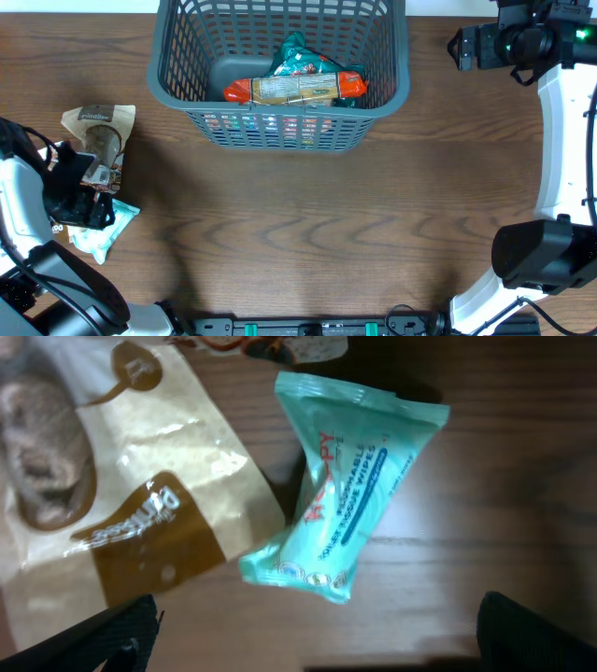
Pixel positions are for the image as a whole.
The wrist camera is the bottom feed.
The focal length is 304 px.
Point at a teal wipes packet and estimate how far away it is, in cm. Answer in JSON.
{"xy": [345, 494], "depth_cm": 13.3}
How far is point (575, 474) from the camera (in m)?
0.173
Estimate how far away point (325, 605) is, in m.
0.232
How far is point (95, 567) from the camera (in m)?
0.174
